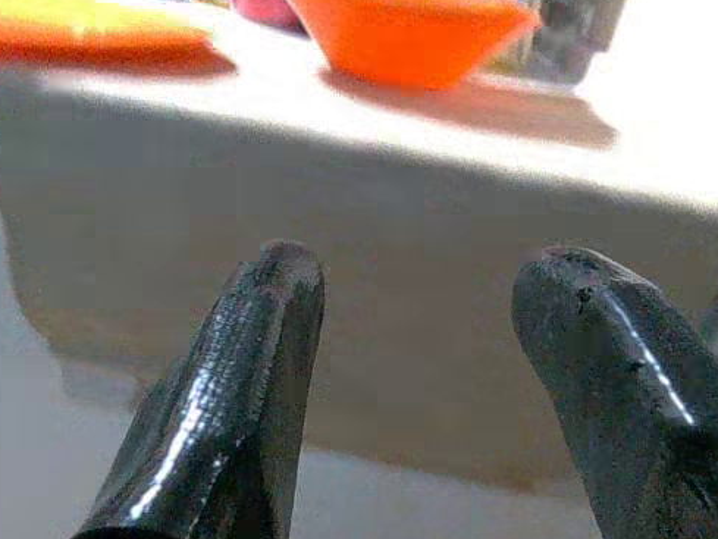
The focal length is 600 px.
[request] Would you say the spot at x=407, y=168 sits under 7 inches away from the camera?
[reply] No
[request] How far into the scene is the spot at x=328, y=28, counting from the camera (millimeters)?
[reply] Depth: 355 millimeters.
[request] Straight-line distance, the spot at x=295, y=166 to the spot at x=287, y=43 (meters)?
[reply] Best guess: 0.249 meters.
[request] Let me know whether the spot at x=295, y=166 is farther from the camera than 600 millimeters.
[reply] No
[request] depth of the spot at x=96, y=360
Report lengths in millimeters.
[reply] The depth is 328 millimeters.
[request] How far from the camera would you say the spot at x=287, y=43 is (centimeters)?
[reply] Its depth is about 46.4 centimeters.
